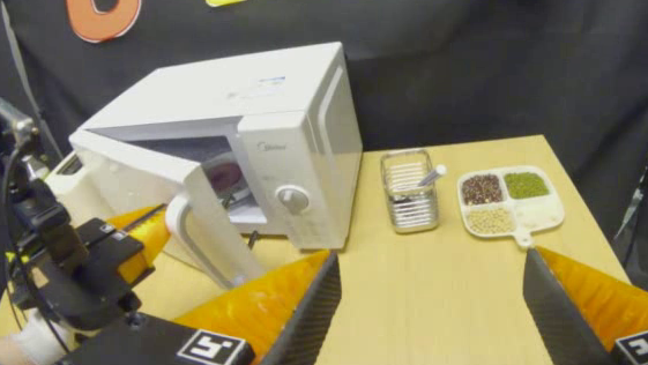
the depth at the surface at (177, 269) (m)? around 0.590 m
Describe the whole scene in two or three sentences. A light wooden table in front of a black cloth backdrop holds a white microwave with its door partly open, a metal wire basket with a white-handled item in it, and a white divided dish with dark, green and pale grains or beans. Black and orange gripper jaws reach in from the bottom of the view. Another black and orange device is at the left, by the microwave door.
Quick one: depth of the microwave located at (253, 146) (m)? around 0.435 m
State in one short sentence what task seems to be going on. The microwave door seems to be being opened or closed with a gripper.
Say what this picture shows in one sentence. A white microwave with its door ajar stands on a light wooden table beside a wire basket and a divided dish, with gripper jaws in the foreground.
